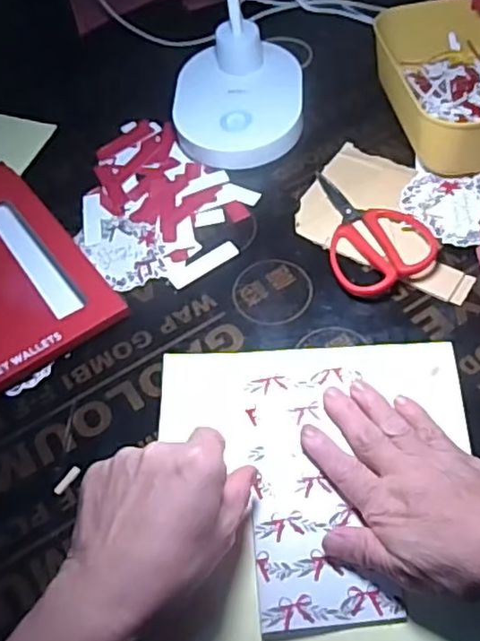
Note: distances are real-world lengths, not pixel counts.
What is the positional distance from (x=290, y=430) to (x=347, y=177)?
24.6cm

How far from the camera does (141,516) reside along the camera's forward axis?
0.304 m

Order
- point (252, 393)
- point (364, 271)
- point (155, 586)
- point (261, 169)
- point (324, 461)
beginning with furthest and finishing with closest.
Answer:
point (261, 169), point (364, 271), point (252, 393), point (324, 461), point (155, 586)

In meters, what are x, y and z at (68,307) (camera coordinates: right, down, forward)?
(-0.132, -0.009, 0.497)

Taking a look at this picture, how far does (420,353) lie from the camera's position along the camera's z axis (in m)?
0.441

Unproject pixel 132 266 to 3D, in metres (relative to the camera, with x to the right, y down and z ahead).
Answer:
(-0.087, -0.042, 0.519)

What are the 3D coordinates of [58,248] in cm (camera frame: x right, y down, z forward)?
(-14.9, -5.7, 53.4)

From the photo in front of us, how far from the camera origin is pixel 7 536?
404 millimetres

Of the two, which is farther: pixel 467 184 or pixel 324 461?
pixel 467 184

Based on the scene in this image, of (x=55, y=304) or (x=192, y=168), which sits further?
(x=192, y=168)

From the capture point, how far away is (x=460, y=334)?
447 millimetres

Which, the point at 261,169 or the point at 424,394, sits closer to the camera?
the point at 424,394

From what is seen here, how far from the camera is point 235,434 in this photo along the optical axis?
421 millimetres

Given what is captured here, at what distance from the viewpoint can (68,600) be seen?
0.288 m

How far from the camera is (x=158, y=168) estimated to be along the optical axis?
581mm

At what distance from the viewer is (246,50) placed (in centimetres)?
59.6

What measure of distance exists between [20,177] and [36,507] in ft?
1.029

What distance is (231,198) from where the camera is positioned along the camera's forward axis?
55.0 centimetres

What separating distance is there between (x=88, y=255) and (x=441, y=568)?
0.366 m

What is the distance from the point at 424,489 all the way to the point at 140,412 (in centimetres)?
20.7

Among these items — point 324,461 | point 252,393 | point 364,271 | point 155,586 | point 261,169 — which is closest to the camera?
point 155,586

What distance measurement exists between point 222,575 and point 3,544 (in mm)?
144

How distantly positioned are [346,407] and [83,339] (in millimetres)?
206
